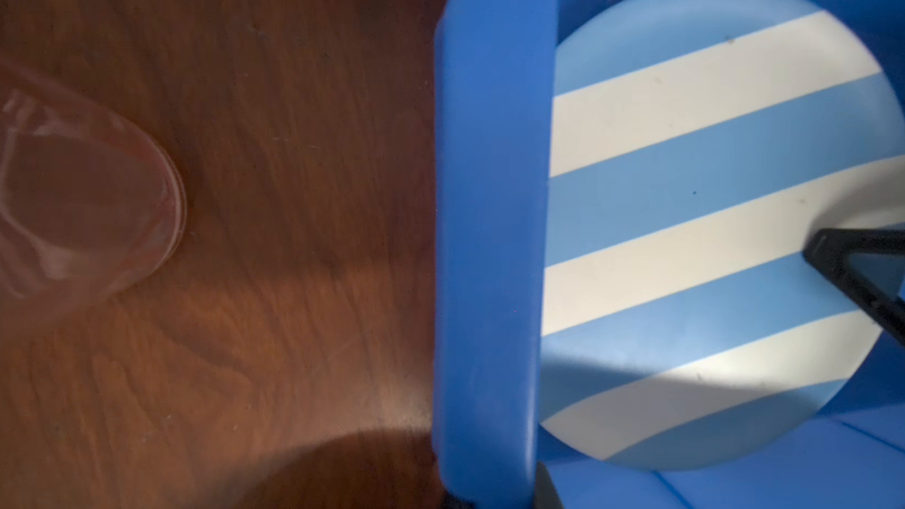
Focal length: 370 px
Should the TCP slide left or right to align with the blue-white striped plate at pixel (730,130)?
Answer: Right!
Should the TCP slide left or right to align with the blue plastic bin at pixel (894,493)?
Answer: Right!
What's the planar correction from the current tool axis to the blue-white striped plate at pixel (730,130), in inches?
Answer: You'd move 4.1 in to the right and 2.6 in up.
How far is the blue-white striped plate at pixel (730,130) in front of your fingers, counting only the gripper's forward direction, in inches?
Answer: Roughly 4.2 in ahead of the tips.
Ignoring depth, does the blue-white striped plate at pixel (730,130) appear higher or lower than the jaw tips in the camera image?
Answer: In the camera image, the blue-white striped plate at pixel (730,130) appears higher than the jaw tips.
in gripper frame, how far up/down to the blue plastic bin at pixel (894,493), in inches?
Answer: In the end effector's frame, the vertical correction needed to align with the blue plastic bin at pixel (894,493) is 3.3 in down.
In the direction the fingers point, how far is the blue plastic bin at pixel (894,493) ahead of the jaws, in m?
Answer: It's 0.050 m.
